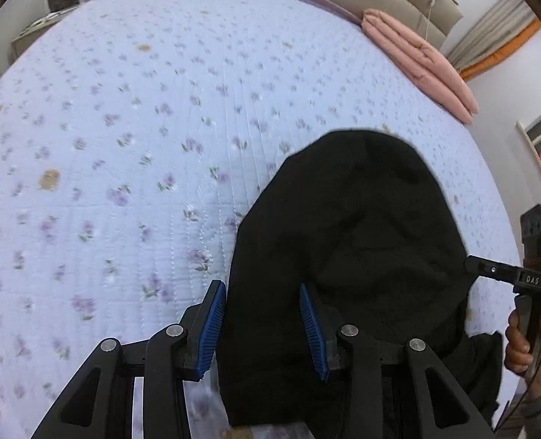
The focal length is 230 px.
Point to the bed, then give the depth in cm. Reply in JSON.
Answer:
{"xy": [120, 158], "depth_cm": 14.5}

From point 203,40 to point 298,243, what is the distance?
1.079ft

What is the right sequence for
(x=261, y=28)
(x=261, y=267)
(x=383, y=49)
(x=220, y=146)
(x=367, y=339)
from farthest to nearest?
1. (x=383, y=49)
2. (x=261, y=28)
3. (x=220, y=146)
4. (x=261, y=267)
5. (x=367, y=339)

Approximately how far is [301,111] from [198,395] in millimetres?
283

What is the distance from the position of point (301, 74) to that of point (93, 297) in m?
0.360

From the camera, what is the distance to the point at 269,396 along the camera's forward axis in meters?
0.096

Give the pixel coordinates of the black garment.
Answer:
(347, 255)

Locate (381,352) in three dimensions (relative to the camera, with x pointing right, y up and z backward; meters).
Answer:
(0.040, -0.048, -0.066)

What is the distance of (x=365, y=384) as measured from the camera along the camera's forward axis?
49 millimetres

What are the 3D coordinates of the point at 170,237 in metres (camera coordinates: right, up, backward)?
(-0.064, -0.011, -0.139)

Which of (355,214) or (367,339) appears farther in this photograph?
(355,214)

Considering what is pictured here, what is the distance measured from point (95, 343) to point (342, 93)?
0.414 m

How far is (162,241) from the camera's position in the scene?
0.136 meters

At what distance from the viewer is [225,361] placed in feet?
0.356

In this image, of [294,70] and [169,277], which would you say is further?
[294,70]

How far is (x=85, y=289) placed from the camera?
10.3 centimetres

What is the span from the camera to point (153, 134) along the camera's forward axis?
0.538 ft

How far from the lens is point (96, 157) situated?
0.450 feet

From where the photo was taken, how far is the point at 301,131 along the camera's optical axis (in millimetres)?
230

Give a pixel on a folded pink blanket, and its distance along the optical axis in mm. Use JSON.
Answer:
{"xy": [422, 65], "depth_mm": 599}
